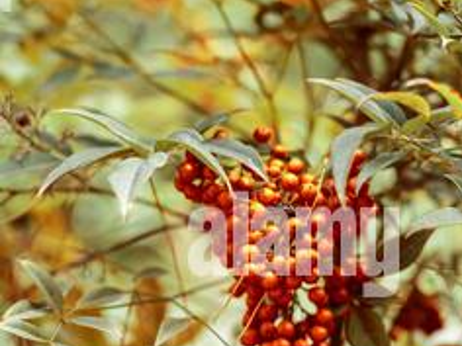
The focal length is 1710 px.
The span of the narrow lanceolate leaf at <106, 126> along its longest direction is 2.1 inches.
